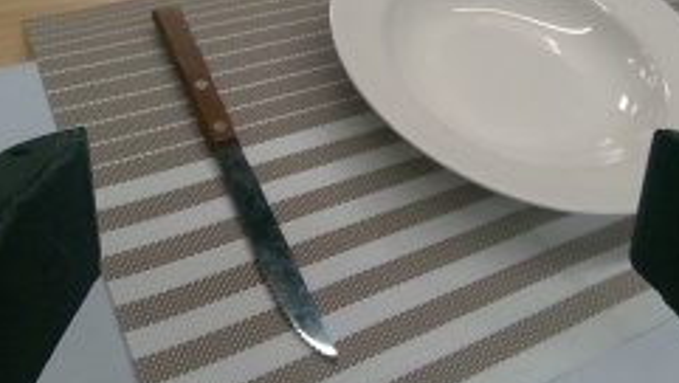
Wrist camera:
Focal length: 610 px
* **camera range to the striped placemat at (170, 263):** 249 millimeters
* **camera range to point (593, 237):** 299 millimeters
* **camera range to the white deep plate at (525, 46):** 360 millimeters
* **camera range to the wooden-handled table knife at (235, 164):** 278 millimeters
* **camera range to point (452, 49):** 347 millimeters
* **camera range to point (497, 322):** 264 millimeters
